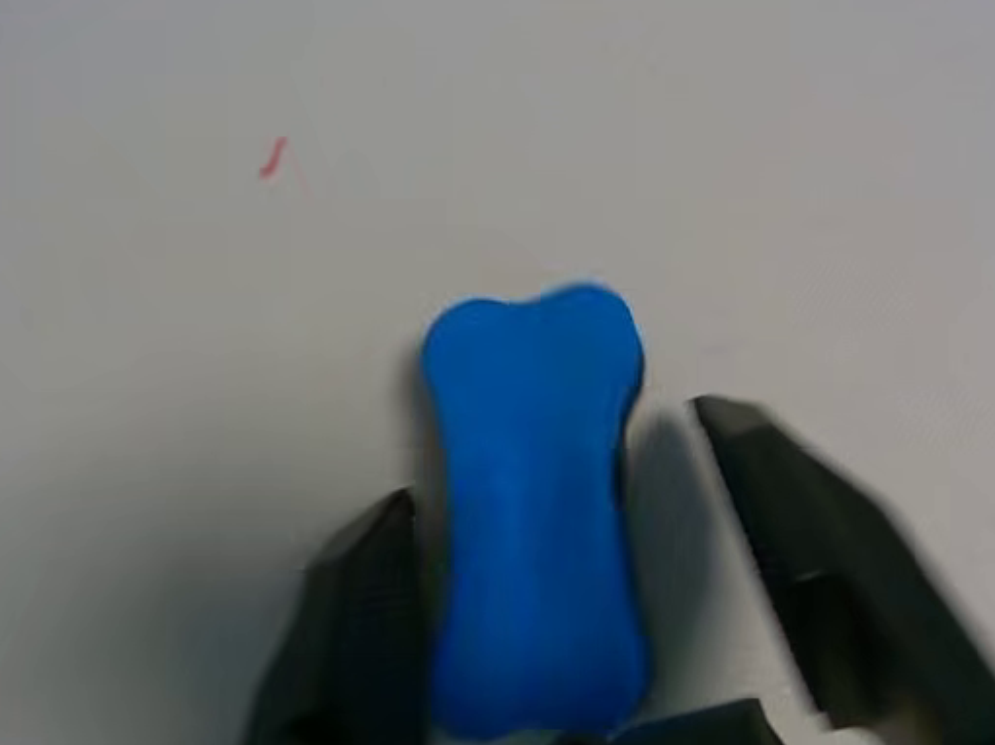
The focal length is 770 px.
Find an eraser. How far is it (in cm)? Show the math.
Position in the image: (531, 504)
Edges: (529, 299), (546, 727)
Apparent span = √((546 − 529)² + (727 − 299)²) = 428 px
Real span ≈ 7.2 cm
Distance = focal length × real span / apparent span = 770 × 7.2 / 428 = 13.0 cm
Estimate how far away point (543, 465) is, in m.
0.13
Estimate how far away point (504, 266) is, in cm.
16.3
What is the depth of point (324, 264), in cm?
16.7
